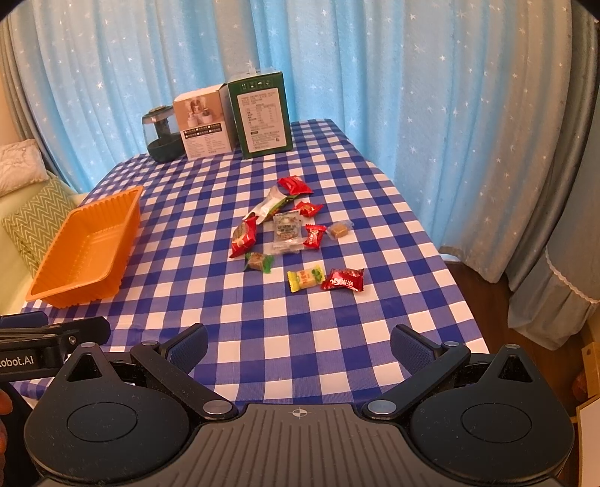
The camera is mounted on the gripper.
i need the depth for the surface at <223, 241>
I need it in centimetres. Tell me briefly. Approximately 44.9 centimetres.
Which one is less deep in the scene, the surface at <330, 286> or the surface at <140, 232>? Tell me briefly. Closer: the surface at <330, 286>
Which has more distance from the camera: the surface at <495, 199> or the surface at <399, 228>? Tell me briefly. That's the surface at <495, 199>.
